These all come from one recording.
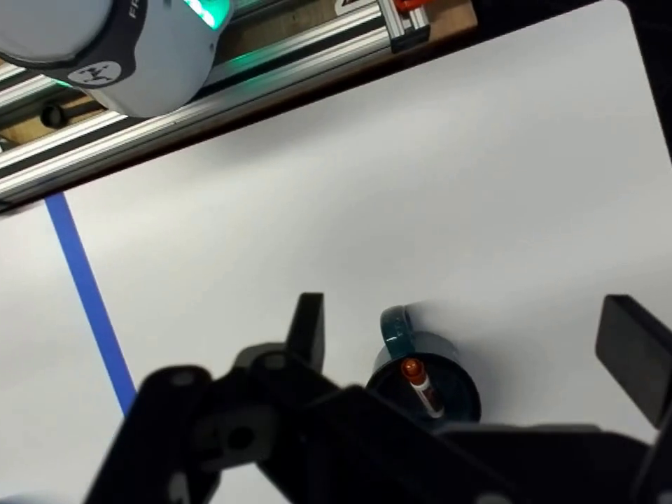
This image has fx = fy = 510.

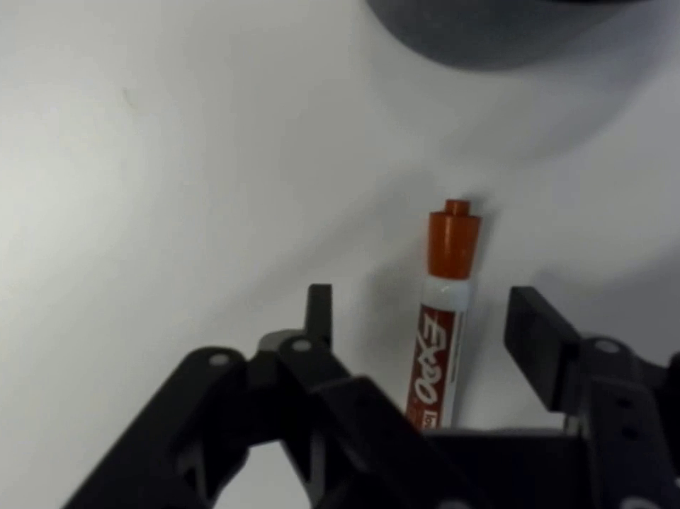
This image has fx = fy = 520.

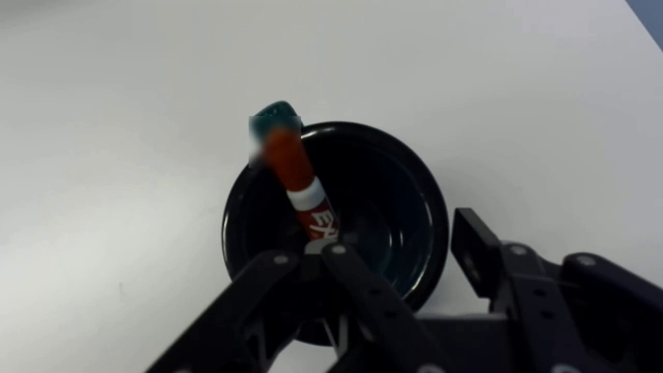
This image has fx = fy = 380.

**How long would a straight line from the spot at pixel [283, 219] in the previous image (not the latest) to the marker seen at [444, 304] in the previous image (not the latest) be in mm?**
68 mm

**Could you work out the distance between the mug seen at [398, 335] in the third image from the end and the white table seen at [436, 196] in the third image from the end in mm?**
151 mm

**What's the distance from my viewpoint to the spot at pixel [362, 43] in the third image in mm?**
297 mm

